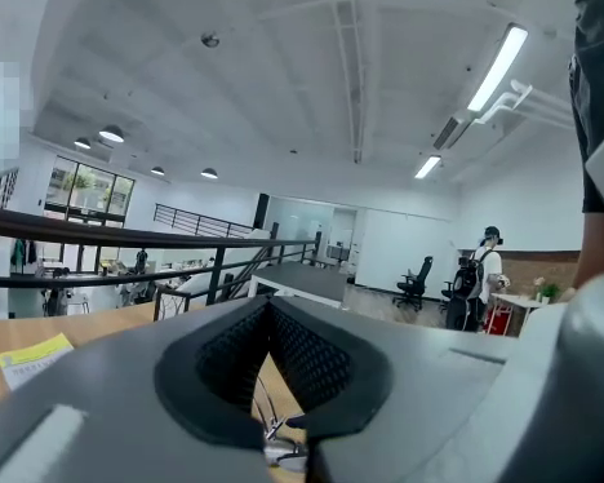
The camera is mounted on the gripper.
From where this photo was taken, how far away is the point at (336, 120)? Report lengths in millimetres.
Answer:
3611
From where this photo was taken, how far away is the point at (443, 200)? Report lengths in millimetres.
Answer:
4852
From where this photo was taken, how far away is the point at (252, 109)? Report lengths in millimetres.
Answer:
3476
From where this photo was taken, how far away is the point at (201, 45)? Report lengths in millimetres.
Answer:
1723
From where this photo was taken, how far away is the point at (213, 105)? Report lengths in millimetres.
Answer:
3346
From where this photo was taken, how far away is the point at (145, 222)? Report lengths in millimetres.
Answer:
5762
